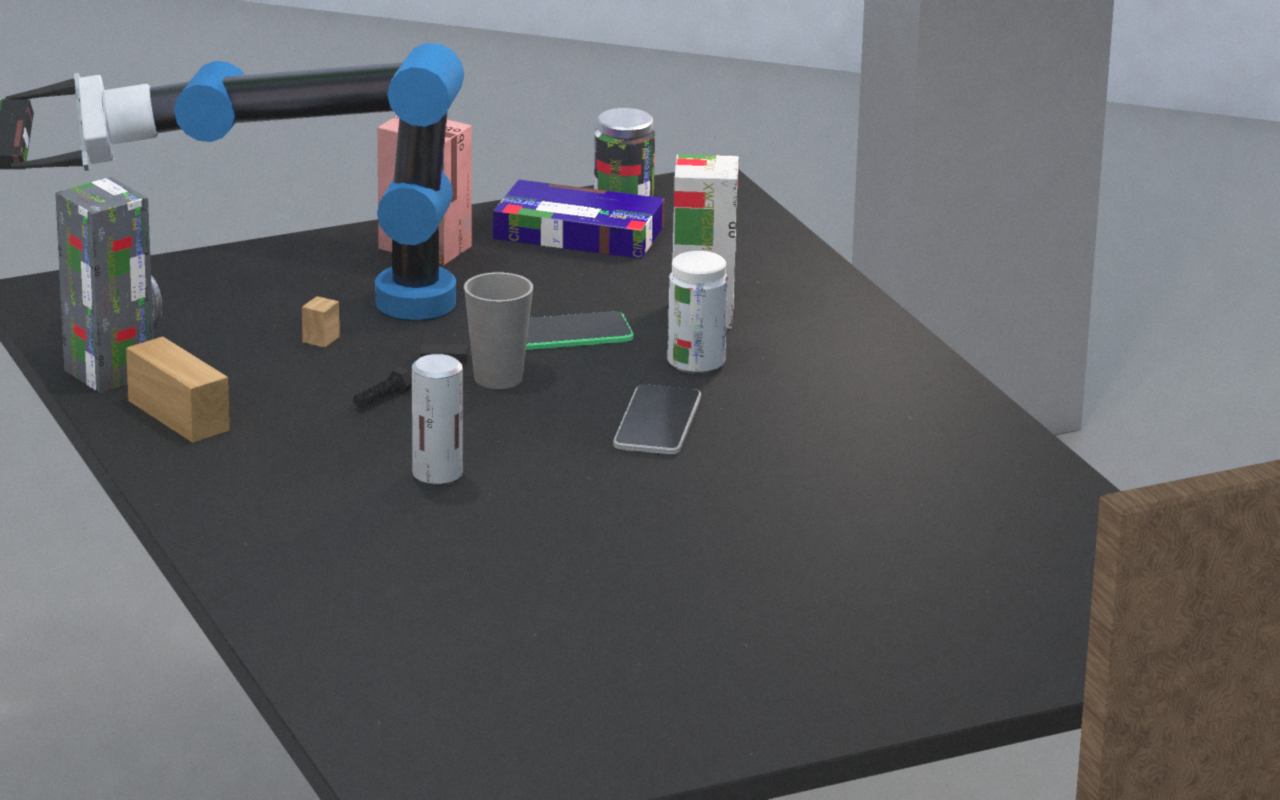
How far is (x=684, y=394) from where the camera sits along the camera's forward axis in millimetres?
4394

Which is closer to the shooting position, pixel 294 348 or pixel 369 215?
pixel 294 348

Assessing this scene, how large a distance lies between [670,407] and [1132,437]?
1.96 metres

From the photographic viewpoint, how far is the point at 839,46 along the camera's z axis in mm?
7545

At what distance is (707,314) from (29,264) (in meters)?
2.53

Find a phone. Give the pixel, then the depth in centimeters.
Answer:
(657,419), 433.7 centimeters

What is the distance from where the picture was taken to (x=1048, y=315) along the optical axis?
6.07 m

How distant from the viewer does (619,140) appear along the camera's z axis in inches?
189.63

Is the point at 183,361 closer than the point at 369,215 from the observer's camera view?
Yes

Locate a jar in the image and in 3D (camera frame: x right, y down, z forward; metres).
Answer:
[625,152], at (-0.018, -0.302, 4.819)

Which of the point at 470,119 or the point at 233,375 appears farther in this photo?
the point at 470,119

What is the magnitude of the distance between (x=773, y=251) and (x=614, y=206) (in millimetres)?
201

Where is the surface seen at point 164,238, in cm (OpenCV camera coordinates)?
(-82.0, -27.8, 679.7)

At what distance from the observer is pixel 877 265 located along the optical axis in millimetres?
6012

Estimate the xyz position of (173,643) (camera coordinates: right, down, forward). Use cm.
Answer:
(-65.6, 34.2, 554.5)

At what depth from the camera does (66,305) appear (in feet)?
14.41

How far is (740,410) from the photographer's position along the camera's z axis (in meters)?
4.38

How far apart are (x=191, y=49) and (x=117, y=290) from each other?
3.31 metres

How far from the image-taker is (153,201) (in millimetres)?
6939
